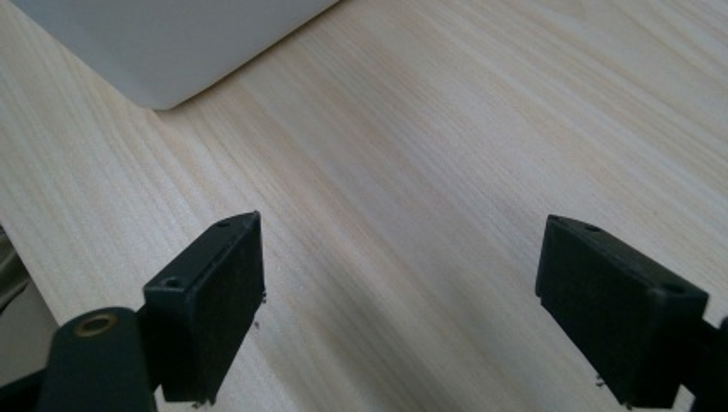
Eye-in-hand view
The camera is separated from point <107, 290> by 5.2 inches.
Point <167, 215> has a depth from the camera of 5.5 inches.
The straight-line distance between point <167, 215> and point <457, 311> is 4.4 inches.
Point <457, 311> appears at a camera distance of 5.0 inches.
Relative to the camera, point <212, 383> sits at a depth of 2.7 inches.
